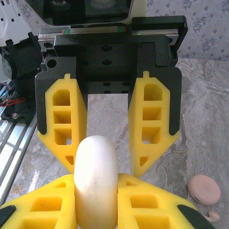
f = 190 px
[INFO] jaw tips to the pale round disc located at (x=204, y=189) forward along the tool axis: 15.3 centimetres
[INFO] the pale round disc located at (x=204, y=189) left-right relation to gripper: Right
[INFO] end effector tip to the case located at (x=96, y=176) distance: 2.0 centimetres
